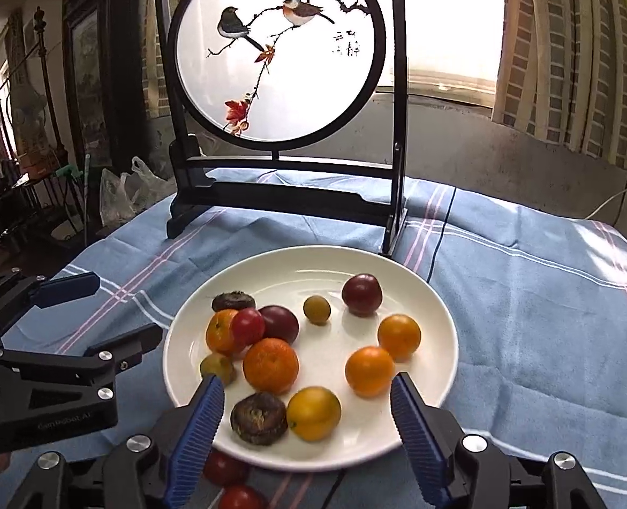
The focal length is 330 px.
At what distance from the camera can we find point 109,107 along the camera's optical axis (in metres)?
1.229

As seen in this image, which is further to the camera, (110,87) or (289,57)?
(110,87)

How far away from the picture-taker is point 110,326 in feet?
1.006

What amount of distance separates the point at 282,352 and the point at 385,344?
89mm

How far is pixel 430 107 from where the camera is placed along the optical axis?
0.922 m

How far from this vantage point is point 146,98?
102.6 centimetres

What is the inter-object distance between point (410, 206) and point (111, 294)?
0.464m

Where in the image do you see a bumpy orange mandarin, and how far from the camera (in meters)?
(270, 365), 0.234 meters

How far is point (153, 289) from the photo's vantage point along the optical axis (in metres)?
0.358

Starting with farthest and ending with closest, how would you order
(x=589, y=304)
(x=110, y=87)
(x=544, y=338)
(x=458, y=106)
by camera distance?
(x=110, y=87) > (x=458, y=106) > (x=589, y=304) > (x=544, y=338)

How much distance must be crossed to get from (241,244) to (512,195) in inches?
35.77

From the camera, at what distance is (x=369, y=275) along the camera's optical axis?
1.046 ft

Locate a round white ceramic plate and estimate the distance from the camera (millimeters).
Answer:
[440,359], 244 millimeters

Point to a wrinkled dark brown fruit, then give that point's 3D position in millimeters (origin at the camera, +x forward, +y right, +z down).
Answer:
[258,419], at (205, -38, 113)

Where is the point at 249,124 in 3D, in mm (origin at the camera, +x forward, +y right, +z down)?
(427, -86, -182)

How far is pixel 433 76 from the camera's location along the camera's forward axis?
89.4cm

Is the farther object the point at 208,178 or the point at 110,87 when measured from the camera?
the point at 110,87

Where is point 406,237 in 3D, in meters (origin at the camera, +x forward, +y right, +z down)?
(0.453, 0.131, -0.026)

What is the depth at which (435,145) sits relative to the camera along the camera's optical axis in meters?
0.983

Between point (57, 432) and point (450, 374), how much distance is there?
0.250 metres

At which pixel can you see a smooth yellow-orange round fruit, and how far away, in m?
(313, 413), 0.196 m
